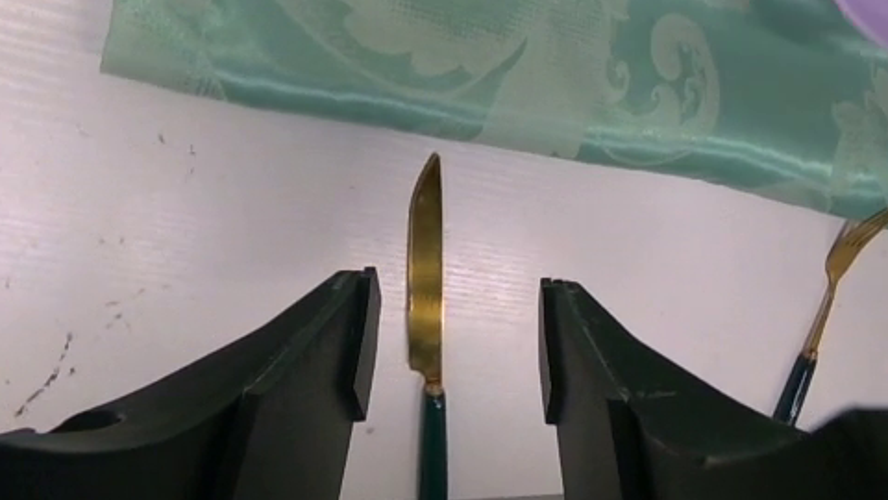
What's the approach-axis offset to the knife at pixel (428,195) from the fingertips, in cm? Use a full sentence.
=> Measured along the approach axis, the fingertips are short of the knife at pixel (428,195) by 12 cm.
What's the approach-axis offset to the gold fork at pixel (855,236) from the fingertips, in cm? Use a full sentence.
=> Measured along the approach axis, the fingertips are short of the gold fork at pixel (855,236) by 19 cm.
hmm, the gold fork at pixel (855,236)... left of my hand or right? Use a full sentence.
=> Aligning the TCP with the gold fork at pixel (855,236) requires a shift to the right.
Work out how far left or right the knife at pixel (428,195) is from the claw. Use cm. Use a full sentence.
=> The left/right displacement of the knife at pixel (428,195) relative to the tool tip is 2 cm left.
